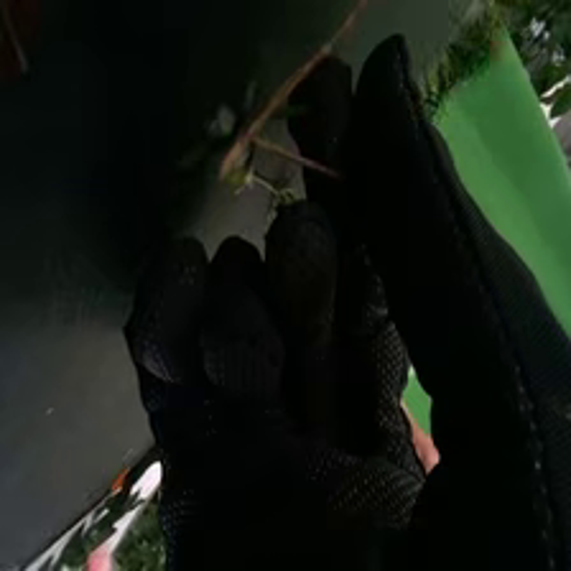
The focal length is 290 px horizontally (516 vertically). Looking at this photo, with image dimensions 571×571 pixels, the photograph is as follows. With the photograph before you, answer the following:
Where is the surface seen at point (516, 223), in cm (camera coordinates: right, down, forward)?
(96.1, -14.4, 120.1)

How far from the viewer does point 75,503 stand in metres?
0.180

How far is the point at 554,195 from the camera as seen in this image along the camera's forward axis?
47.72 inches

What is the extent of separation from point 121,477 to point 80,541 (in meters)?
0.039

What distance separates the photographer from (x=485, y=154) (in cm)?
120.5

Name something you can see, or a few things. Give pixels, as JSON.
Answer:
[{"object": "thin brown stem", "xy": [274, 100]}]

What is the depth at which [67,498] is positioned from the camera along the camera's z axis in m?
0.168

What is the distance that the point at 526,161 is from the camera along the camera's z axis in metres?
1.214

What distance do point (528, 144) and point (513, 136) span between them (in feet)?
0.221

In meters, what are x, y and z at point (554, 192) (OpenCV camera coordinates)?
(1.130, -0.218, 1.212)

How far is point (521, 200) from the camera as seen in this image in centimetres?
120.9

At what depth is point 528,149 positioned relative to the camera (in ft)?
3.982

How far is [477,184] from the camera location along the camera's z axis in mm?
1196
